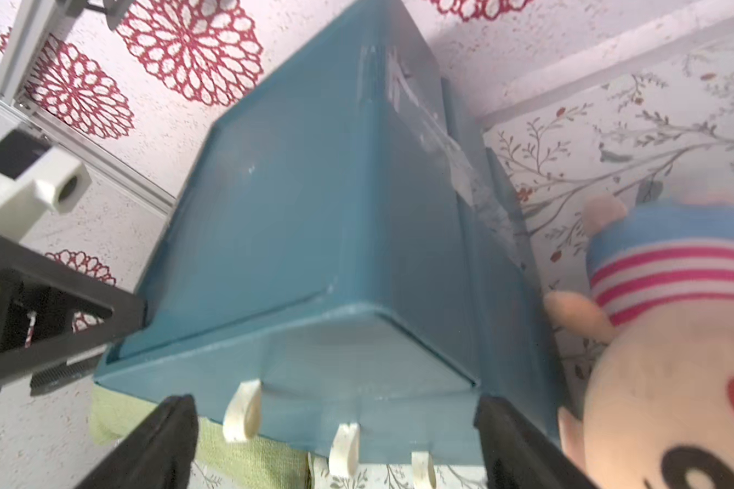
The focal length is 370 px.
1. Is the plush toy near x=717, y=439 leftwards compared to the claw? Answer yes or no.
no
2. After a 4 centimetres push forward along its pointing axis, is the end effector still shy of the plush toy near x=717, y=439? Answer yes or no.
no
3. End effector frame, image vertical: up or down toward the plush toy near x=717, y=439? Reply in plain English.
For the fingers to point right at the plush toy near x=717, y=439, the wrist-cam view says move down.
